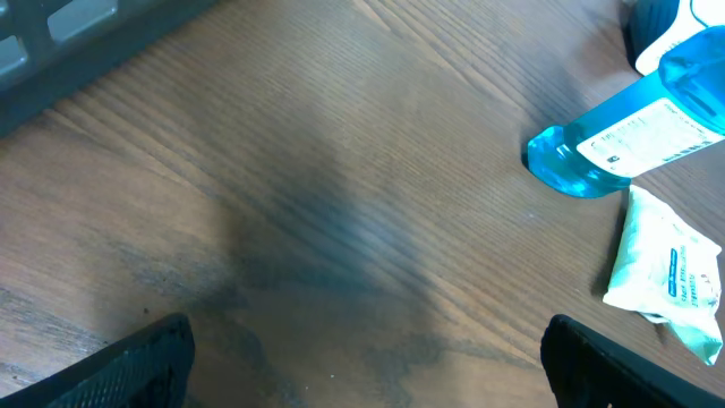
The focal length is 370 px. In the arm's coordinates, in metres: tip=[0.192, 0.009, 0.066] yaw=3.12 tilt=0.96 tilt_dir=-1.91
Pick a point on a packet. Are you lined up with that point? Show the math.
Packet: pixel (665, 275)
Where the gripper would land if it went straight down: (290, 350)
Error right in the picture ≈ 0.244 m
Error up in the picture ≈ 0.053 m
Picture right, in the arm's axes = (cos(yaw), sin(yaw)) = (cos(3.12), sin(3.12)) = (-1.000, 0.022)
Picture up, in the arm's axes = (-sin(yaw), cos(yaw)) = (-0.022, -1.000)
Move = error right × picture right + error up × picture up = 0.244 × (-1.000, 0.022) + 0.053 × (-0.022, -1.000) = (-0.245, -0.048) m
Goal = tip + move = (0.192, 0.009) + (-0.245, -0.048) = (-0.053, -0.039) m
Length of the move = √((-0.245)² + (-0.048)²) = 0.250 m
Lined up (within 0.02 m)? 0.250 ≥ 0.02, so no
